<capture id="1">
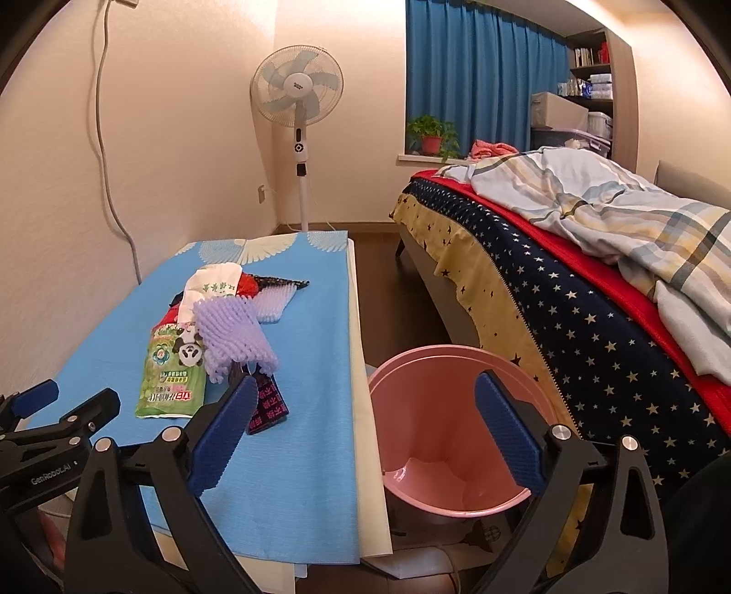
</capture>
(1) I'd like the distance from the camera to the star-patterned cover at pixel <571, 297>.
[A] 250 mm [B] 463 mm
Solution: [A]
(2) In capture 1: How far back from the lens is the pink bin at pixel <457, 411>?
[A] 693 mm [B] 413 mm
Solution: [B]
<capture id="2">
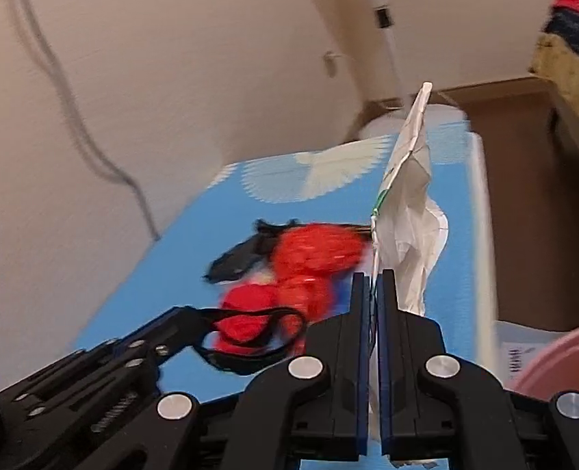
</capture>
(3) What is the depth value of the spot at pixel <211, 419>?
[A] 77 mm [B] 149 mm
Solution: [A]
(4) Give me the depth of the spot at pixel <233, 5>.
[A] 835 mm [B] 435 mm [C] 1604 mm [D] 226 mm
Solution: [A]
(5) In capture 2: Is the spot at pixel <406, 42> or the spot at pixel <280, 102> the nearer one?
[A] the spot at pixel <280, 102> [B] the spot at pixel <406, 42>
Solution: [A]
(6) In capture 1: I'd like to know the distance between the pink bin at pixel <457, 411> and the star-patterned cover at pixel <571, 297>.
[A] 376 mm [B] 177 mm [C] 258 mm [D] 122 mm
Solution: [C]
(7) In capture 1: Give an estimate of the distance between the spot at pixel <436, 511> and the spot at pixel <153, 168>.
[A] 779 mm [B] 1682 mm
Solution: [A]
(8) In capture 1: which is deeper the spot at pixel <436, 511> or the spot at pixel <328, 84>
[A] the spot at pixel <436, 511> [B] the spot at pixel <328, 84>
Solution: [B]
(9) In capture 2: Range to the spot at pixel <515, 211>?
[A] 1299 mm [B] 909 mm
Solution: [B]
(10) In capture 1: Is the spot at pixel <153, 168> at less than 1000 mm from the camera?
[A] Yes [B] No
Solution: [A]
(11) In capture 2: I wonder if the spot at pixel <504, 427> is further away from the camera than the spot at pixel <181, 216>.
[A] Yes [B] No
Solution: [B]
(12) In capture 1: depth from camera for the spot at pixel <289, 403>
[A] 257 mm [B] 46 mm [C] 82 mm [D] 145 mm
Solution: [A]
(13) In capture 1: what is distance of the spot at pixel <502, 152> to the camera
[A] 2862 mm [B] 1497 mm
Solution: [B]
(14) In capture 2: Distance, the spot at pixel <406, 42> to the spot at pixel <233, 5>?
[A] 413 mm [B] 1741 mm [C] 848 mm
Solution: [C]
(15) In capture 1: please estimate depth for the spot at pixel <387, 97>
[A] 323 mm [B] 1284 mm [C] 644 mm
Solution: [B]
